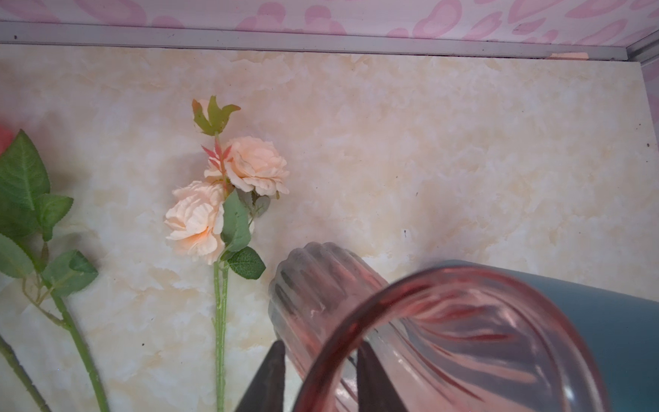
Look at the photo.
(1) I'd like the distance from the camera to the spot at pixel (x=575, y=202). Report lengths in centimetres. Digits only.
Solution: 37.6
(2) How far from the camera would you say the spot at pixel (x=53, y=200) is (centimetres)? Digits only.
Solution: 20.1
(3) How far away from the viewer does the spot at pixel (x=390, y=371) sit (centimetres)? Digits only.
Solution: 11.5
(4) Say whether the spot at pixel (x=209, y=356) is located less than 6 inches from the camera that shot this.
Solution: no
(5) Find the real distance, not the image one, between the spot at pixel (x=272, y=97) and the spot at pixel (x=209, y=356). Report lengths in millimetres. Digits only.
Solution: 264
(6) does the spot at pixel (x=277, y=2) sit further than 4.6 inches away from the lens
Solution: yes
